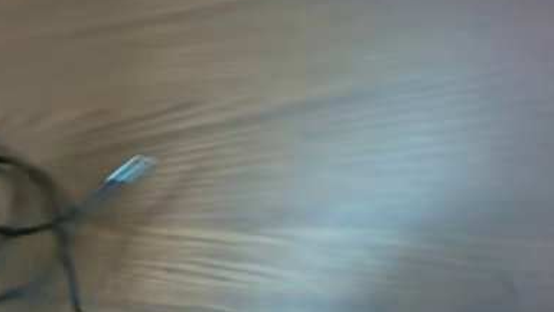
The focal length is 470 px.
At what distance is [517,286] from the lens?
36.2 cm

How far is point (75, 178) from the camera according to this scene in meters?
0.464

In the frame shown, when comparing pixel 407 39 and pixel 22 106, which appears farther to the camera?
pixel 22 106

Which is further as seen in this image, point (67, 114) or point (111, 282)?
point (67, 114)

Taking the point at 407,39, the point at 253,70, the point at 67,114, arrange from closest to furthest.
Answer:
the point at 407,39 → the point at 253,70 → the point at 67,114

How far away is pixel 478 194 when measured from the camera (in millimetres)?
377

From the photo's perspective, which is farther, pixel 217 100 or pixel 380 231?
pixel 217 100

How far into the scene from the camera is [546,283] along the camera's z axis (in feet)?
1.176

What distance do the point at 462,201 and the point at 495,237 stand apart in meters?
0.034

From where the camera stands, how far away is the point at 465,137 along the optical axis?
1.261ft

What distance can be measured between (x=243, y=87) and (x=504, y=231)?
9.43 inches

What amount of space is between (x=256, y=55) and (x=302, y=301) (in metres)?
0.221

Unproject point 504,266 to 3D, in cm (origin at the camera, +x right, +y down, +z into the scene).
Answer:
(16.4, 8.1, 36.6)

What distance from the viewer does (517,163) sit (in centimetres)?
37.4

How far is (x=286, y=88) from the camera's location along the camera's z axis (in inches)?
16.69

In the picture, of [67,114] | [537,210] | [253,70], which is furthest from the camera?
[67,114]

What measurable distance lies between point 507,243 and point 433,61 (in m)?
0.150

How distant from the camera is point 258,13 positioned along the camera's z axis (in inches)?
17.33

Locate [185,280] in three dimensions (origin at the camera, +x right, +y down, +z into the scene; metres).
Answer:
(-0.085, 0.115, 0.421)

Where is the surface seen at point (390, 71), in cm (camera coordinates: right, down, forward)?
(9.1, -6.9, 40.5)

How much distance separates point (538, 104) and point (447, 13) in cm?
9.8

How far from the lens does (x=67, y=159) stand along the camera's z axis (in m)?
0.470
